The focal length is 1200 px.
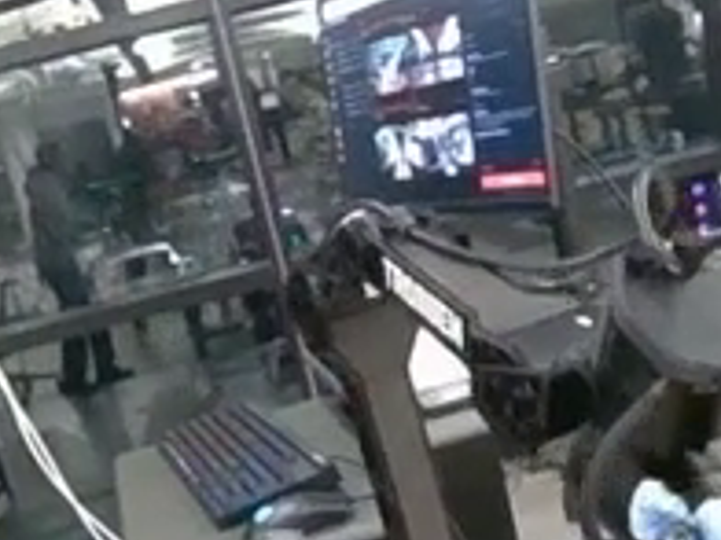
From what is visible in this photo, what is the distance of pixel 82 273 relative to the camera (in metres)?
3.703

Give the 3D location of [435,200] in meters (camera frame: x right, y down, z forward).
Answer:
(0.095, -0.086, 1.545)

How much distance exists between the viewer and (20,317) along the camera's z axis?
368.3cm

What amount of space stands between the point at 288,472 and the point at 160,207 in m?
2.389

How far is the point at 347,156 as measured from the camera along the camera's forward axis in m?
1.753

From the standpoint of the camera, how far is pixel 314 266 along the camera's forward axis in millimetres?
755

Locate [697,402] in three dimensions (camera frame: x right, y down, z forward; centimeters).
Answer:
(13.7, 5.5, 48.7)

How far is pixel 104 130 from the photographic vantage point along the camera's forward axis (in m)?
3.710

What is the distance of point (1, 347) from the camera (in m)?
3.678

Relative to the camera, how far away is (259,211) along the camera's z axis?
3.760 meters

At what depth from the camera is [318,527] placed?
4.087 ft

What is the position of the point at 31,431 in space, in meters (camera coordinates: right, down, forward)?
(-1.002, 0.493, 3.556)

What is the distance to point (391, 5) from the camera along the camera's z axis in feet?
5.297
